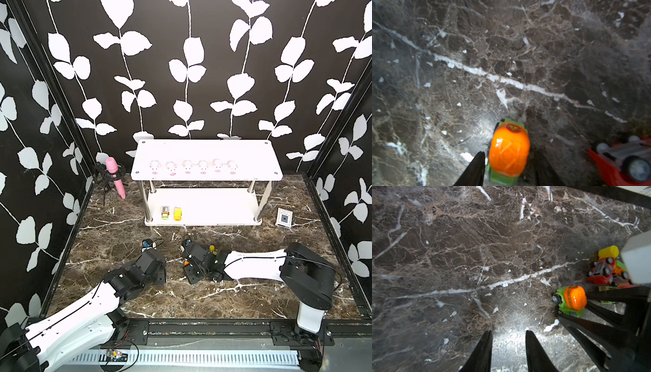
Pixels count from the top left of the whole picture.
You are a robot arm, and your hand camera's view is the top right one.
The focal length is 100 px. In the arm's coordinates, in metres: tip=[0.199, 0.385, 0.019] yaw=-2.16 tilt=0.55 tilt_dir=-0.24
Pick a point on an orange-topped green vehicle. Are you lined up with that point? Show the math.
Orange-topped green vehicle: pixel (509, 152)
Where the gripper would land: (508, 155)
Offset right in the image ≈ 0.007 m
Offset up in the image ≈ 0.017 m
Image right, in the arm's axes = (cos(yaw), sin(yaw)) = (cos(-2.16), sin(-2.16)) = (-0.556, -0.831)
Image up, in the arm's axes = (-sin(yaw), cos(yaw)) = (0.831, -0.556)
Move = offset right * image right + offset up * image up = 0.007 * (-0.556, -0.831) + 0.017 * (0.831, -0.556) = (0.010, -0.015) m
Goal = tip + move = (0.199, 0.385) + (0.010, -0.015) = (0.209, 0.370) m
Distance to move = sqrt(0.010^2 + (-0.015)^2) = 0.018 m
Lined up (within 0.02 m)? 0.018 < 0.02, so yes
